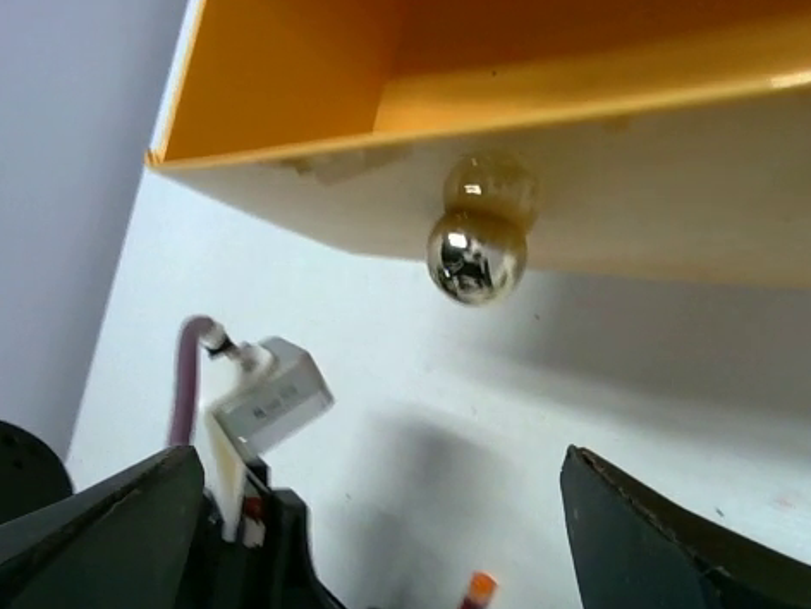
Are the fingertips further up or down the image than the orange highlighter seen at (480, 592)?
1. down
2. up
2
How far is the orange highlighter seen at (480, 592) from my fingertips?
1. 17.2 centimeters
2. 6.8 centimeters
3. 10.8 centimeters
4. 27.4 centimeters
1
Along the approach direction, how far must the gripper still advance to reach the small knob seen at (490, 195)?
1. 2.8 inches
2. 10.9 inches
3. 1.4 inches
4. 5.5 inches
3
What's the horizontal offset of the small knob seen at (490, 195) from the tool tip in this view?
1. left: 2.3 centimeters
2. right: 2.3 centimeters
2
